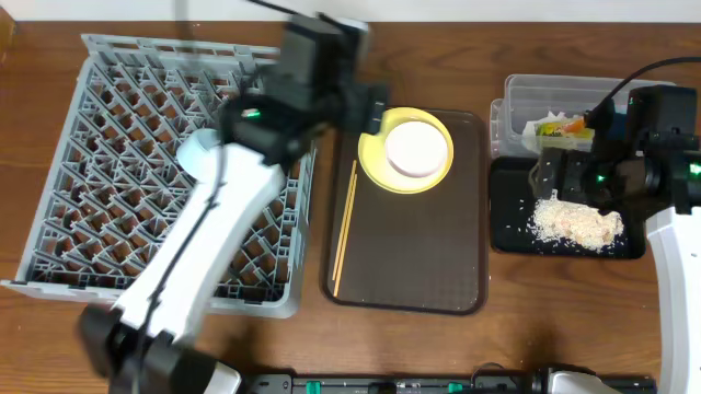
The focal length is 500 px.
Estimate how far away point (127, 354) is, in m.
0.450
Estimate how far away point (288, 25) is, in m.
0.473
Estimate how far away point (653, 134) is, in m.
0.504
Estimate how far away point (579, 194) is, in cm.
62.3
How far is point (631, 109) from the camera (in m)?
0.542
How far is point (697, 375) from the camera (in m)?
0.394
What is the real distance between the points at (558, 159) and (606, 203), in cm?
8.2
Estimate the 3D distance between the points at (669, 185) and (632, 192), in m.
0.047
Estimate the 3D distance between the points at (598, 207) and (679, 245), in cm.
19.9
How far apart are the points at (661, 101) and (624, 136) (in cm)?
5.6
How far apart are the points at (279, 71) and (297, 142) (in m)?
0.079
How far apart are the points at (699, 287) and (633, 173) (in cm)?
12.0
